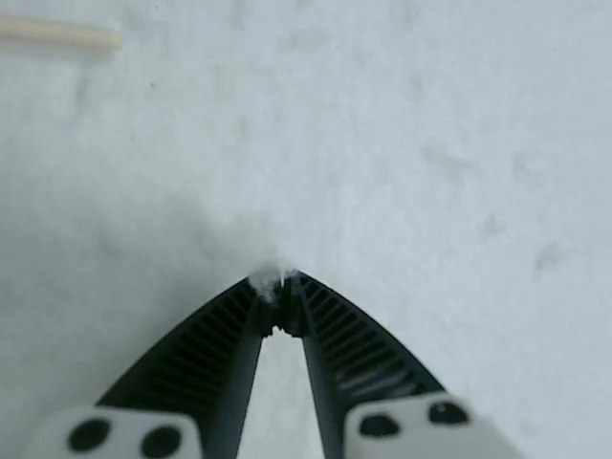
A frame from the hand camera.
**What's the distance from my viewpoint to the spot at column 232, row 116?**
16.5 centimeters

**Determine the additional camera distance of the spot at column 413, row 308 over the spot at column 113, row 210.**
3.0 centimeters

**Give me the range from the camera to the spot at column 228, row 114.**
16.5 centimeters

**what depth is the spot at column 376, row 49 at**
18.4 centimeters

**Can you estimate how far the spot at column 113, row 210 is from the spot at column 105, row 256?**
1.6 centimeters

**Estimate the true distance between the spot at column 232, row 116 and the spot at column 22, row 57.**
7.1 centimeters

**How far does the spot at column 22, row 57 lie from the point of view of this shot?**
14.4 centimeters

